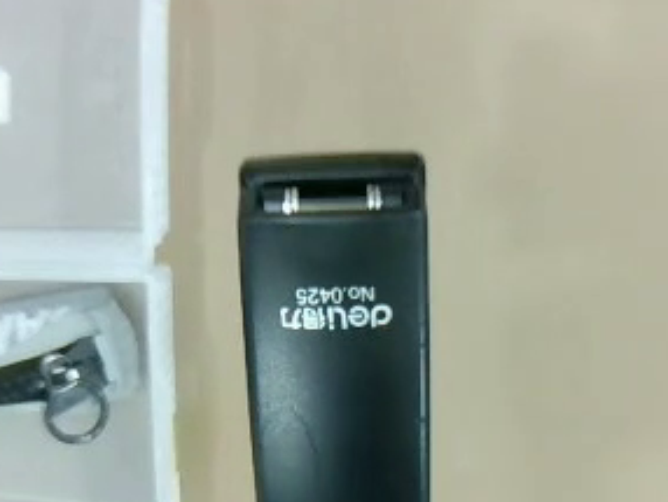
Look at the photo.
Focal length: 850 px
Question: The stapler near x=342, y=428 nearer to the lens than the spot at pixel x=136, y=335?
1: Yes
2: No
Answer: 1

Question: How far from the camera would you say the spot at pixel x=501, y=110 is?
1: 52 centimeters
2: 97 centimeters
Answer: 1

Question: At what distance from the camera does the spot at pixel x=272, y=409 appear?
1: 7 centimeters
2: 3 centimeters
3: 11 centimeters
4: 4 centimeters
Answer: 3

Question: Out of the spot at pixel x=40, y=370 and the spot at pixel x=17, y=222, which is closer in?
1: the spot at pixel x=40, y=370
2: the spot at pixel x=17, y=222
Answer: 1

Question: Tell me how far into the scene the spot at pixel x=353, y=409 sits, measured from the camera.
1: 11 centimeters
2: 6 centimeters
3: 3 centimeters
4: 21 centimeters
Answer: 1

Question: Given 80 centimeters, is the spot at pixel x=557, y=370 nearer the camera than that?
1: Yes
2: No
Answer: 1

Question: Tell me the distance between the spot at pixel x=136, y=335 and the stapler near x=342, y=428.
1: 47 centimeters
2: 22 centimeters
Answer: 1

